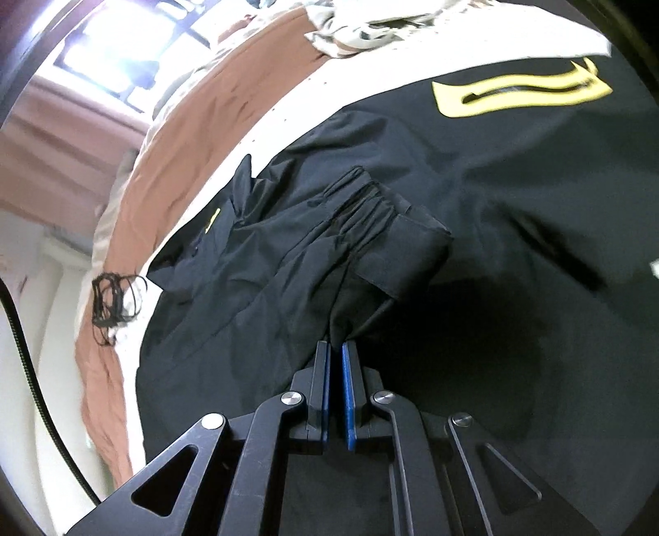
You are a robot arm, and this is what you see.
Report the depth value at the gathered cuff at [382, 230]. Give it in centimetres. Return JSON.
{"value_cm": 10.7}
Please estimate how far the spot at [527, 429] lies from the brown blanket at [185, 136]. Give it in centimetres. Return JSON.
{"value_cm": 61.9}
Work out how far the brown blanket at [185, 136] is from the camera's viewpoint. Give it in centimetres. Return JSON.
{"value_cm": 39.3}
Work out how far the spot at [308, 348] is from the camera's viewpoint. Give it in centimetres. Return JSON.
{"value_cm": 12.3}
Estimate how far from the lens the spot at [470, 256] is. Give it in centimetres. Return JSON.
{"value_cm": 11.1}
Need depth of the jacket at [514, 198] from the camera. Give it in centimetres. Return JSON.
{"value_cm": 9.1}
